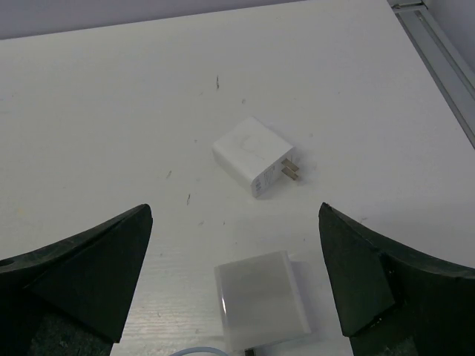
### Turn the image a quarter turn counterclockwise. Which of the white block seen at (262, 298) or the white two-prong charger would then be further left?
the white two-prong charger

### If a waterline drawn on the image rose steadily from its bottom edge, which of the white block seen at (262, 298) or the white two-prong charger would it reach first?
the white block

